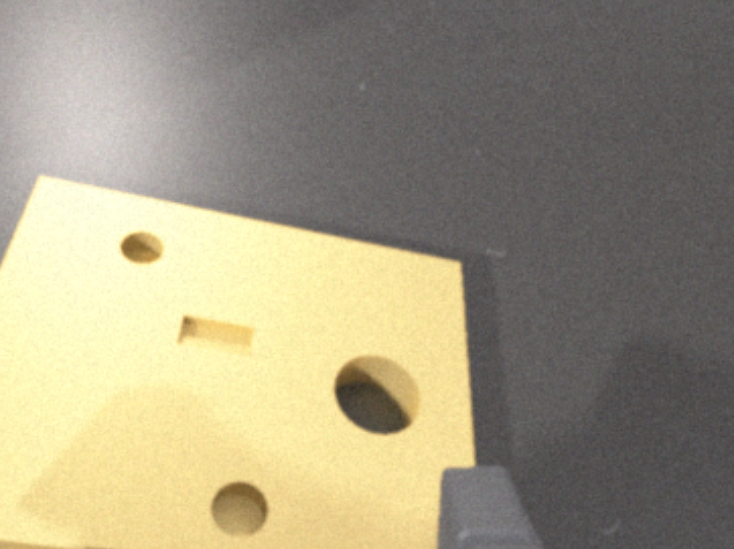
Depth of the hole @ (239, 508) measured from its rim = 0.6cm
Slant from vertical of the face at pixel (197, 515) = 90°
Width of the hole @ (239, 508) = 1.1cm
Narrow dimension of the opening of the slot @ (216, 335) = 0.8cm
